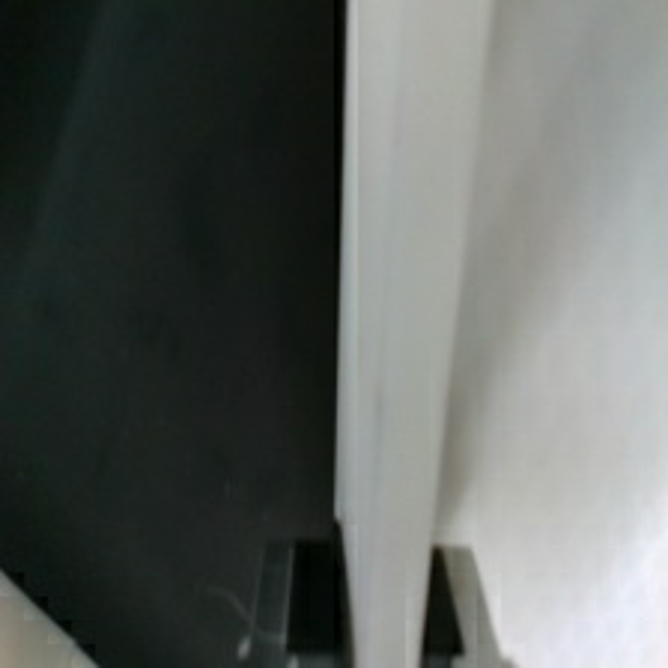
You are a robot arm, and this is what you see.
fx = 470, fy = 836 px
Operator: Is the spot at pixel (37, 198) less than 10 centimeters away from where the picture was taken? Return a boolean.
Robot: False
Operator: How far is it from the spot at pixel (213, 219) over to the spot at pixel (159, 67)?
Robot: Best guess: 3.1 centimeters.
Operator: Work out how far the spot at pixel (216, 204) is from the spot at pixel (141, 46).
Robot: About 3.5 centimeters, straight-line.
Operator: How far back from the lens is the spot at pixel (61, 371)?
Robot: The depth is 16.7 centimeters.
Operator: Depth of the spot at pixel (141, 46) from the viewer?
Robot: Close to 15.1 centimeters.
